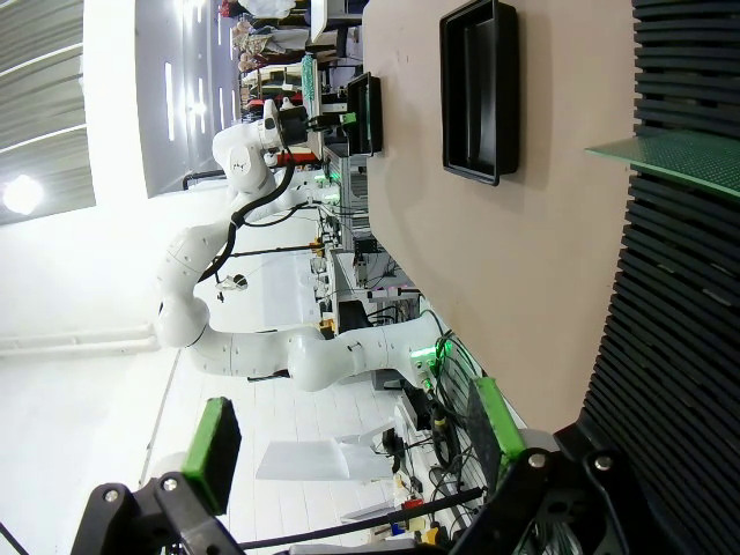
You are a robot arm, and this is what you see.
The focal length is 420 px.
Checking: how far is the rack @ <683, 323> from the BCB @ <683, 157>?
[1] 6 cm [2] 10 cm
[2]
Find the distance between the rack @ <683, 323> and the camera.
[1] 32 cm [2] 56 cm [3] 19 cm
[3]
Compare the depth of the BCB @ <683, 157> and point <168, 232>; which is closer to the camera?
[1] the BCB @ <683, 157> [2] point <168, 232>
[1]
